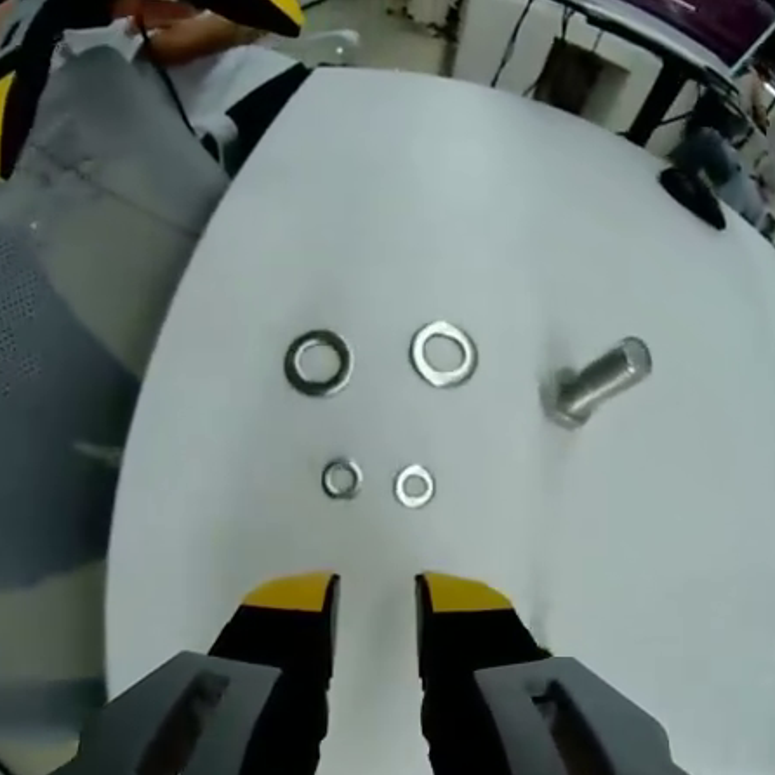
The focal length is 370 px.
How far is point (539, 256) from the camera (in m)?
0.21
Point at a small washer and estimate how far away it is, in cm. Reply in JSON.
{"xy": [440, 379], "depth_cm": 18.1}
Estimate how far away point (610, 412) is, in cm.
17.9
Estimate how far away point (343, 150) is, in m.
0.23
